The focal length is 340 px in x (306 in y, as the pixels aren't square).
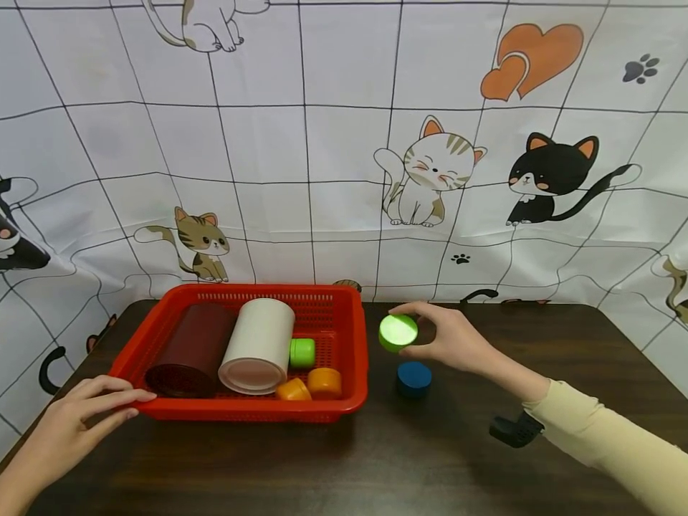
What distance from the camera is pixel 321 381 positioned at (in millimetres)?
515

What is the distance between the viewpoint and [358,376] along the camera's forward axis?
46.3 cm

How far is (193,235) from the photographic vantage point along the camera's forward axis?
2.108 ft

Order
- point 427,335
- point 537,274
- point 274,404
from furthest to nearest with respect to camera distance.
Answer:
point 537,274
point 427,335
point 274,404

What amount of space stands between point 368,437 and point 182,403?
26.2 centimetres

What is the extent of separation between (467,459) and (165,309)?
521 millimetres

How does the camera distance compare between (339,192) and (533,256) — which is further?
(533,256)

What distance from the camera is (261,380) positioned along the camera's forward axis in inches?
20.24

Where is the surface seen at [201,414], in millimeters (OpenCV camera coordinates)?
(-188, 228, 449)

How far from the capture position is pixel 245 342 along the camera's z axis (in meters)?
0.529

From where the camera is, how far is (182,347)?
502 millimetres

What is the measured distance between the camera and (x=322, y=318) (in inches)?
25.29

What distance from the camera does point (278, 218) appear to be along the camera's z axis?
1.850 feet

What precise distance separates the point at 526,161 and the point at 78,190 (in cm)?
70.1

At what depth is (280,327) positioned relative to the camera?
56.9cm

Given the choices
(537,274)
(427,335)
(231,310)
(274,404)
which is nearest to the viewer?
(274,404)

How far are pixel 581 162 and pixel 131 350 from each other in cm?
71.4

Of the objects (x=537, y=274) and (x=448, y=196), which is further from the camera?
(x=537, y=274)

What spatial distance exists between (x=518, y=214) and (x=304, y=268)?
0.385 m

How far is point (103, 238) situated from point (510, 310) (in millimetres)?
812

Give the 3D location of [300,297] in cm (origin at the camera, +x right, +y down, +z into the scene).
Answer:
(-8.0, 8.1, 63.4)

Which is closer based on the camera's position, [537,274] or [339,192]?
[339,192]

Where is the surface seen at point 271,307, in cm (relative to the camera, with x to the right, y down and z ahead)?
(-12.5, 9.4, 58.5)
